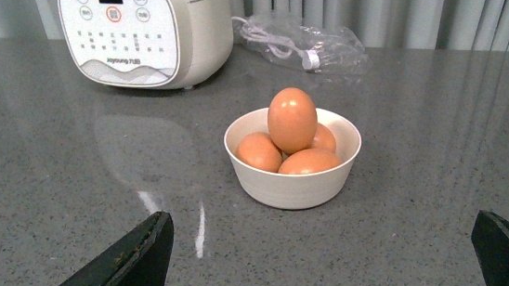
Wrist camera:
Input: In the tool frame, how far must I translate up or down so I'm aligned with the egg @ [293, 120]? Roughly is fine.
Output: Down 69 millimeters.
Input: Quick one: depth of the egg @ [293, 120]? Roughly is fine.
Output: 305 millimeters.
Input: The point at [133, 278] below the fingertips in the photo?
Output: Yes.
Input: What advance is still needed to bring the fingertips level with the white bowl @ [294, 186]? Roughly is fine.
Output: 151 millimeters.
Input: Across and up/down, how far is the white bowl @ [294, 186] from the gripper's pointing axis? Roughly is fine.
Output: Left 2 millimeters; down 103 millimeters.
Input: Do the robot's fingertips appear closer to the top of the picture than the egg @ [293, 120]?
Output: No.
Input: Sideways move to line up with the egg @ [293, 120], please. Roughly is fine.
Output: Left 3 millimeters.
